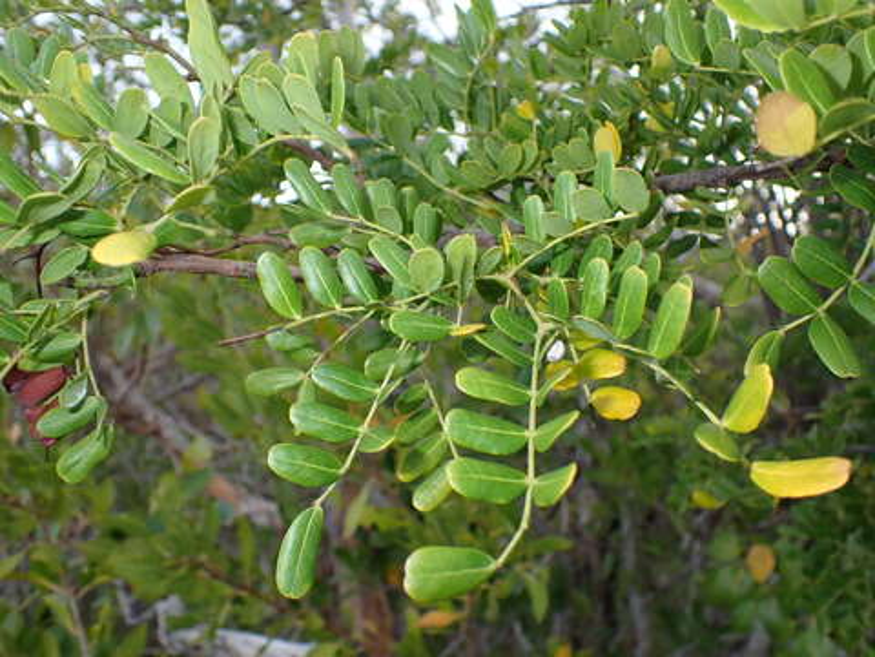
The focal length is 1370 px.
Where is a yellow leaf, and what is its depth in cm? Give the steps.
Pixel: (801, 477)
Opposite edges: (751, 479), (850, 473)
Apparent size = sqrt((850 - 751)^2 + (479 - 473)^2) = 99 px
Real size: about 2.4 cm
Depth = focal length * real size / apparent size = 1370 * 2.4 / 99 = 33.2 cm
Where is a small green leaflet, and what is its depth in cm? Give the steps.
Pixel: (299, 553)
Opposite edges: (288, 595), (312, 506)
Apparent size = sqrt((312 - 288)^2 + (595 - 506)^2) = 92 px
Real size: about 2.4 cm
Depth = focal length * real size / apparent size = 1370 * 2.4 / 92 = 35.7 cm
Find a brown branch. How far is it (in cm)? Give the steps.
Pixel: (746, 172)
Opposite edges: (657, 185), (844, 157)
Apparent size = sqrt((844 - 657)^2 + (185 - 157)^2) = 189 px
Real size: about 6.0 cm
Depth = focal length * real size / apparent size = 1370 * 6.0 / 189 = 43.5 cm
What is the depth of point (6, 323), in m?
0.381
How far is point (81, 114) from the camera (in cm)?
37.8
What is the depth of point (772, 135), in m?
0.315
